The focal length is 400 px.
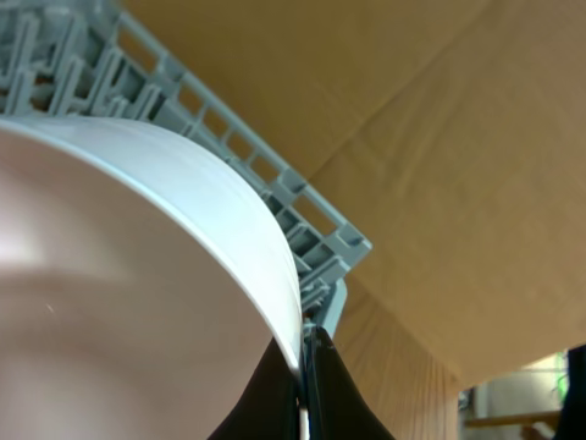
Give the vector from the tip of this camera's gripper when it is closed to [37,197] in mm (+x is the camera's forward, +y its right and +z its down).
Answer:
(30, -81, -42)

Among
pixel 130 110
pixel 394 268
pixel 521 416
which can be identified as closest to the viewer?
pixel 130 110

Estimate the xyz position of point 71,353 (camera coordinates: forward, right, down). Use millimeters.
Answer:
(151, -85, 51)

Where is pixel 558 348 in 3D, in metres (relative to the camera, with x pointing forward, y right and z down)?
(0.533, 0.361, 0.175)

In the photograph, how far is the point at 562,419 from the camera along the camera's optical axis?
148.9cm

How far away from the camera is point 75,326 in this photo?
0.498 feet

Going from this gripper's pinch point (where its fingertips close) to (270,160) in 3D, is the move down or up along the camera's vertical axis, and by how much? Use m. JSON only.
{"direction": "up", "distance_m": 0.104}

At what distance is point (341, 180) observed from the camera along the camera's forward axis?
535 mm

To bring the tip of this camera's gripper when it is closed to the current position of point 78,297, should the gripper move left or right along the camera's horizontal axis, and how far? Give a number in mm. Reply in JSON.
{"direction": "left", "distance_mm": 81}

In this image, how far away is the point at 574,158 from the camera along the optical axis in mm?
425

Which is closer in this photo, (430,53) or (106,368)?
(106,368)

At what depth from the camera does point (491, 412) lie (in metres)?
1.956

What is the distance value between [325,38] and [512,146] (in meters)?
0.245

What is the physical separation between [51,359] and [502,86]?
0.459 metres

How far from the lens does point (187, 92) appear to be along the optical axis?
463 millimetres

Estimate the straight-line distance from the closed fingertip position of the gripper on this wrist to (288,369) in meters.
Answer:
0.023

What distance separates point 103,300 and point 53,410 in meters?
0.043

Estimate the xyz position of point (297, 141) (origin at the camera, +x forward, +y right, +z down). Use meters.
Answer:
(0.531, 0.006, -0.106)

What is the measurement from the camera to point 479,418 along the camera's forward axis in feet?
6.301

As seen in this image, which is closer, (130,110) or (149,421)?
(149,421)

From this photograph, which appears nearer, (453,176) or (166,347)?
(166,347)

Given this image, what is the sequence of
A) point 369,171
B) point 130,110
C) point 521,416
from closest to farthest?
1. point 130,110
2. point 369,171
3. point 521,416

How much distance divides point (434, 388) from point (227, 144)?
0.443 meters

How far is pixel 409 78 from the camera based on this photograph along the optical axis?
44.8 cm

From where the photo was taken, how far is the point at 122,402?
151mm

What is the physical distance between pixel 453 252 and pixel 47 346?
19.03 inches
